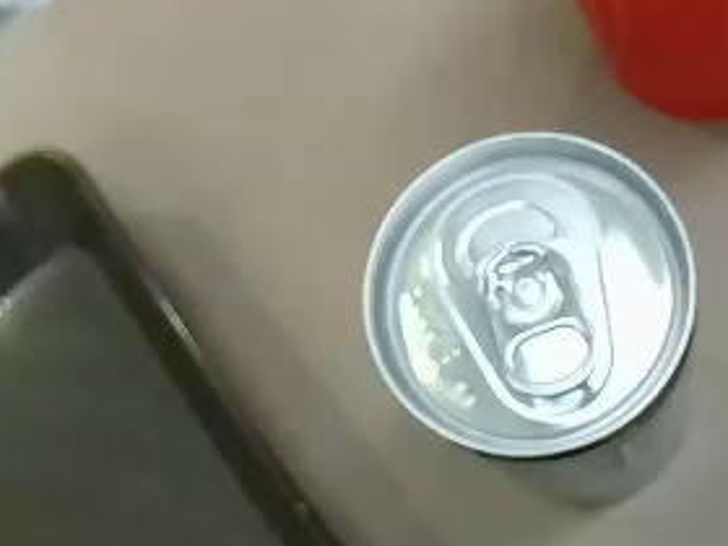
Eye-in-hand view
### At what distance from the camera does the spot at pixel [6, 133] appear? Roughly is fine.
~31 cm.

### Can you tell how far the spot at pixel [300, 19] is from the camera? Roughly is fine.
~30 cm.

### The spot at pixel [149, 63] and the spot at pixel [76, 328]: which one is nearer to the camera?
The spot at pixel [76, 328].

